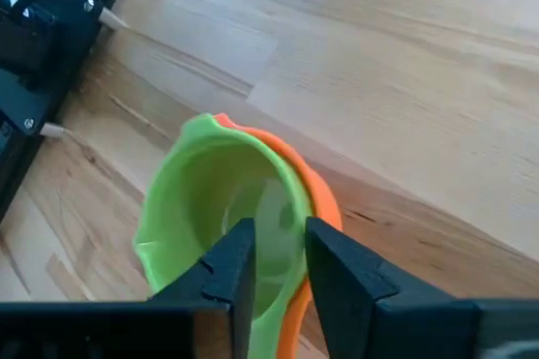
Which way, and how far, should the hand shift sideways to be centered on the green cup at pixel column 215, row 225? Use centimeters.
Left 2.9 centimeters.
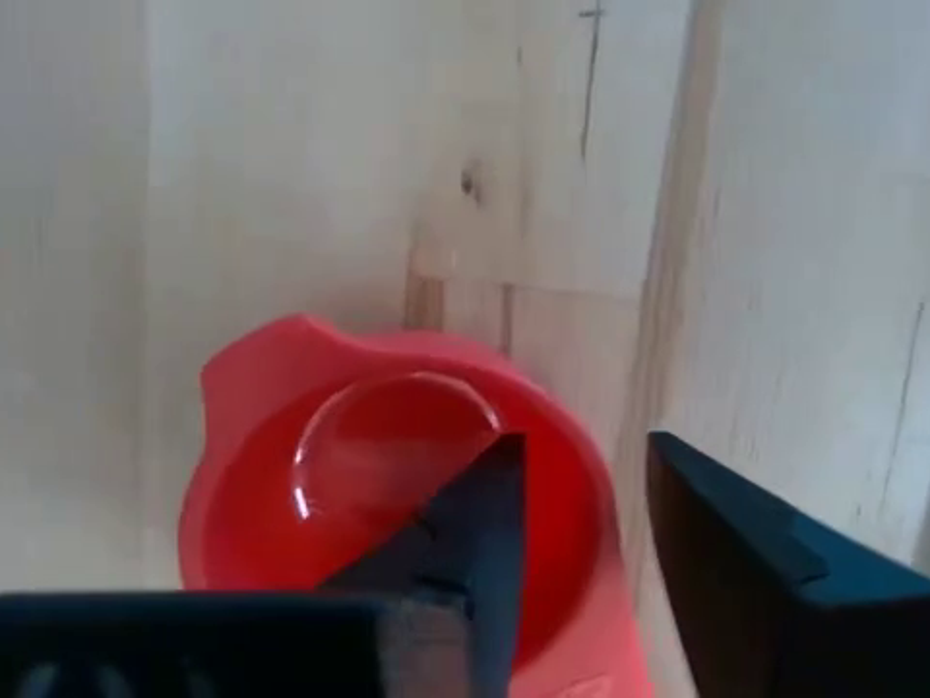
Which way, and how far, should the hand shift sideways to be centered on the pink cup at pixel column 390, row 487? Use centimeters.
Left 3.6 centimeters.
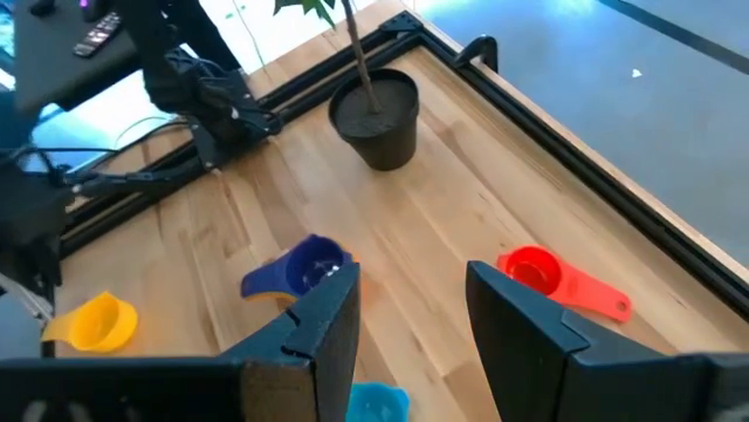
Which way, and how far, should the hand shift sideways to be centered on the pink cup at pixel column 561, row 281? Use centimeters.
Right 17.4 centimeters.
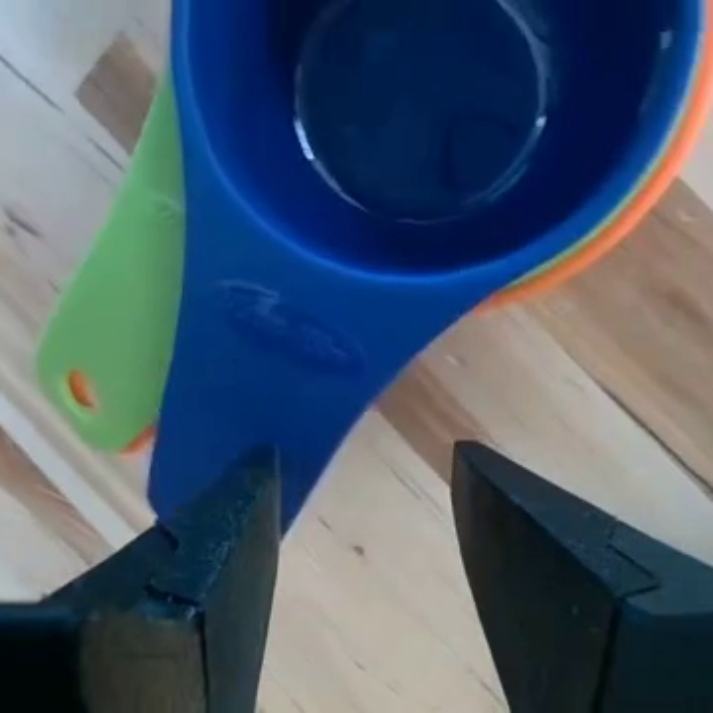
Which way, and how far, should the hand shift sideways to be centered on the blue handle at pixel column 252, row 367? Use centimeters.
Left 2.1 centimeters.
